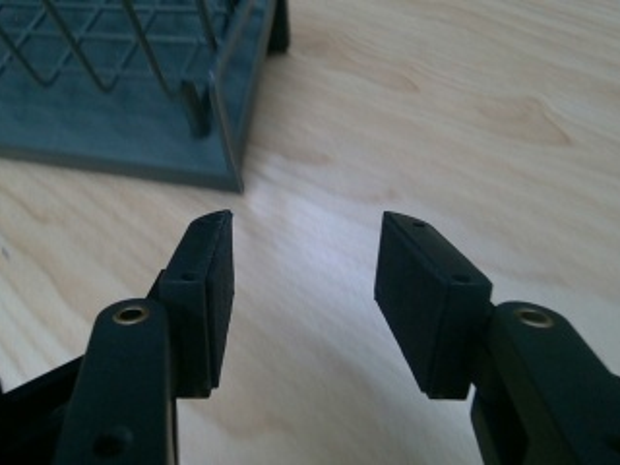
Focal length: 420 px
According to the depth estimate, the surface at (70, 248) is 17.0 centimeters from the camera.
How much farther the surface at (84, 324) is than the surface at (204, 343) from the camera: 7.7 centimeters.
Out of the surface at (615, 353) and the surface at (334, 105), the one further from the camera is the surface at (334, 105).
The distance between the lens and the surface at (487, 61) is 21.0 centimeters.
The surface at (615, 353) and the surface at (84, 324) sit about 18.6 centimeters from each other.
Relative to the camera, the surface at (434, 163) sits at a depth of 18.3 centimeters.
